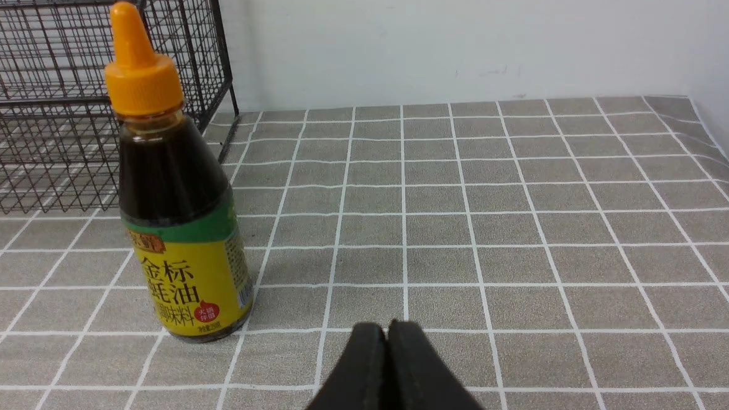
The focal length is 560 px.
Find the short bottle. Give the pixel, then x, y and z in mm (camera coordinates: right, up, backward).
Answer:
(179, 233), at (-92, -14, -279)

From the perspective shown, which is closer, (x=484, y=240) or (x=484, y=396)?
(x=484, y=396)

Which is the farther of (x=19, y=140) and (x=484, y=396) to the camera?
(x=19, y=140)

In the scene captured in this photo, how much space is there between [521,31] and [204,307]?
1.333 ft

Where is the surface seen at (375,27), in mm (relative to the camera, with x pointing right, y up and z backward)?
(10, 171, -544)

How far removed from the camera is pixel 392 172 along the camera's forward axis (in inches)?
18.90

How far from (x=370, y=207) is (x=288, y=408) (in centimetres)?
18.5

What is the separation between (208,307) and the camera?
1.020 feet

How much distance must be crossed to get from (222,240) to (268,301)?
0.245 feet

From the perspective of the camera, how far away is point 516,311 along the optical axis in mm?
347

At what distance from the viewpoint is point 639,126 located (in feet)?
1.754

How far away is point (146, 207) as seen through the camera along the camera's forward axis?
0.889 ft

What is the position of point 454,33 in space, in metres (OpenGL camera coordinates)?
(0.087, 0.166, -0.549)

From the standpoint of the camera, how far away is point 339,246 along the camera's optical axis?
1.316 feet

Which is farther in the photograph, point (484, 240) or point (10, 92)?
point (10, 92)

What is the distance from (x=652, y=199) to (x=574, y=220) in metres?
0.072

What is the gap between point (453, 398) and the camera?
0.243 feet

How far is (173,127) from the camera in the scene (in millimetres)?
269
